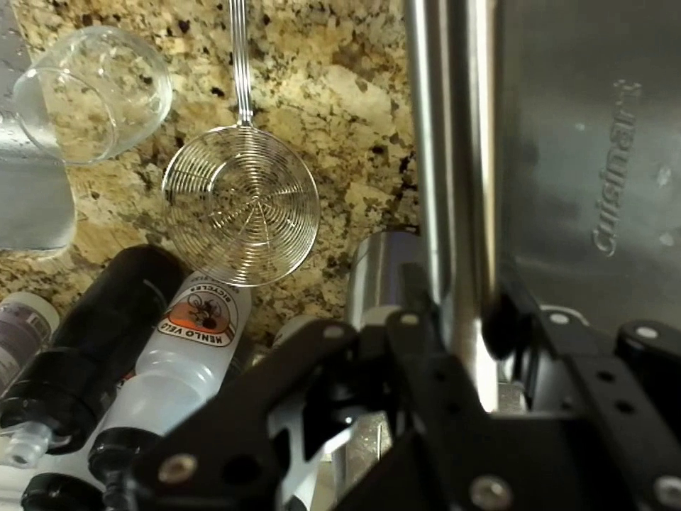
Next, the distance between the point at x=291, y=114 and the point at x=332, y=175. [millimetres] About 65 millimetres.
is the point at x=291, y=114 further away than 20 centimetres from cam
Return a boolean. True
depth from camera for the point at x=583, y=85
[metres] About 0.422 metres.
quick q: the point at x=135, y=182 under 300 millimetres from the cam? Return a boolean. False
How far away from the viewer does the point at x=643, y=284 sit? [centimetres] About 52.6 centimetres.
